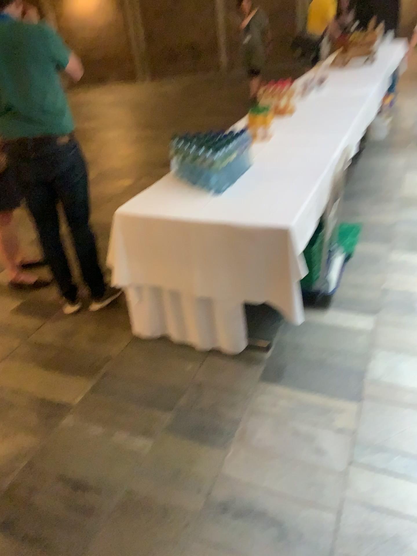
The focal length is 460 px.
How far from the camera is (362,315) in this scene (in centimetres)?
233

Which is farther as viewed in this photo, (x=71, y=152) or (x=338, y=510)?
(x=71, y=152)

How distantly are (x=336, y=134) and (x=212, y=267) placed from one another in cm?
102

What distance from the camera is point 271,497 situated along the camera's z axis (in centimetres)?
159

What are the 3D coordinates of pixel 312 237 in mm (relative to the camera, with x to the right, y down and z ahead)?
(501, -168, 2201)

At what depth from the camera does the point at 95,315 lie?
2.65 metres

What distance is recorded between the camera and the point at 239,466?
171 cm

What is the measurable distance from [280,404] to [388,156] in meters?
3.05

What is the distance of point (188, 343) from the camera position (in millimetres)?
2361

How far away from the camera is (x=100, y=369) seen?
2242 mm

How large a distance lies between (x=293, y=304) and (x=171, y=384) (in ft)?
2.20

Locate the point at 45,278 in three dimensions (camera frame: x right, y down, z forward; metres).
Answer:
(-1.05, 0.04, 3.01)

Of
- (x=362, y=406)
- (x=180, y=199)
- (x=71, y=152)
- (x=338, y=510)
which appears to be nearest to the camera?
(x=338, y=510)

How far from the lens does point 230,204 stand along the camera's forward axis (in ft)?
6.57

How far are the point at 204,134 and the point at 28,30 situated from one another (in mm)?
900

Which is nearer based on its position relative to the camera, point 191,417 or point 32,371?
point 191,417

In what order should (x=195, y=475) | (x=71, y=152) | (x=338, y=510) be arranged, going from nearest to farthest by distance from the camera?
(x=338, y=510) < (x=195, y=475) < (x=71, y=152)

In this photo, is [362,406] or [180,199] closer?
[362,406]

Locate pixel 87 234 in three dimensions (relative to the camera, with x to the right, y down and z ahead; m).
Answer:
(-0.69, -0.22, 2.66)

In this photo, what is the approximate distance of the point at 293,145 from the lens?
95.0 inches

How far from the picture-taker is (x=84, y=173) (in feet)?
8.59

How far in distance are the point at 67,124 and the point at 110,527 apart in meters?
1.79

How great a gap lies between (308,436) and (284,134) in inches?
63.5
